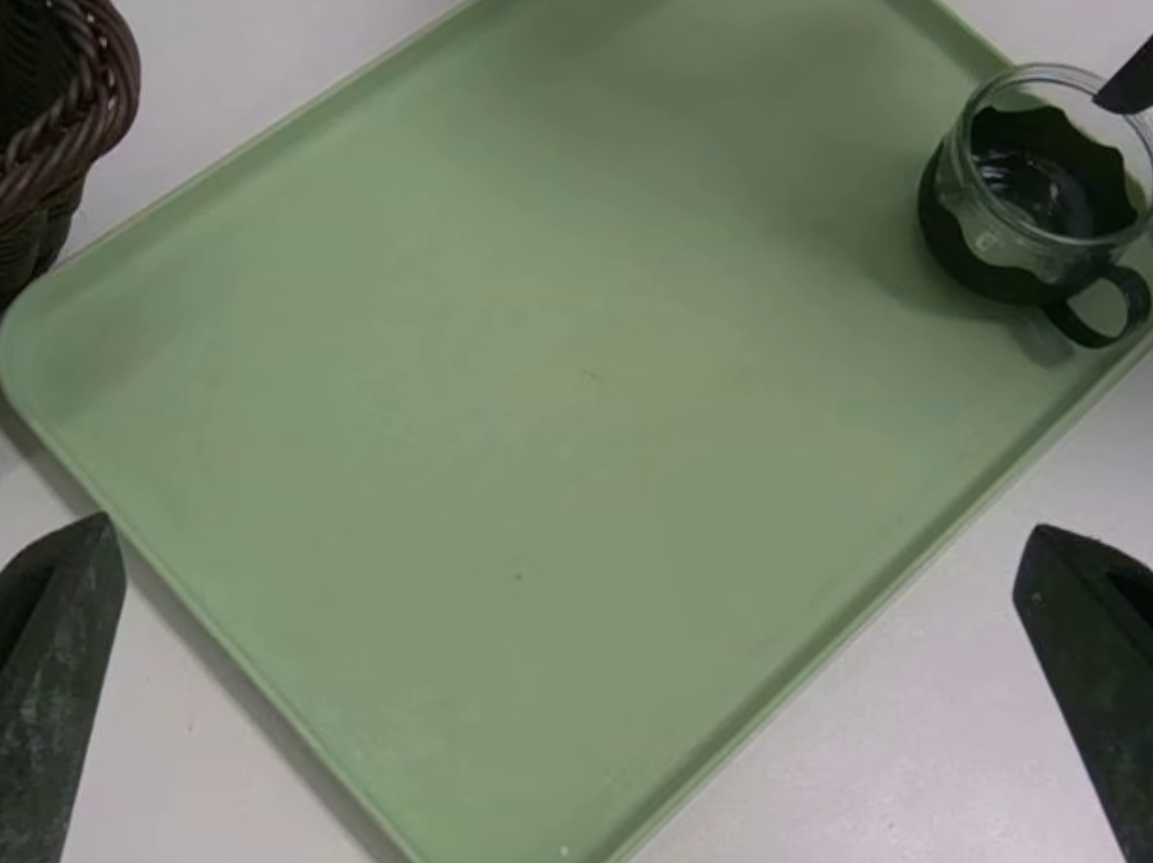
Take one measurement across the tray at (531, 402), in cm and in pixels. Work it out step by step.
Real span: about 27.0 cm
Edges: (358, 77), (868, 616)
Span in the image = sqrt((868 - 358)^2 + (616 - 77)^2) = 742 px
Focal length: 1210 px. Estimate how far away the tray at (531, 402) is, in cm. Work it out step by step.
Distance from the camera = focal length * real span / span in the image = 1210 * 27.0 / 742 = 44.0 cm
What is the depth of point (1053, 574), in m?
0.116
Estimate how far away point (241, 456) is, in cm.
40.0
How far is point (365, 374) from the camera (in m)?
0.414
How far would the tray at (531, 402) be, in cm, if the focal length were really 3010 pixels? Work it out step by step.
Distance from the camera = focal length * real span / span in the image = 3010 * 27.0 / 742 = 109.5 cm
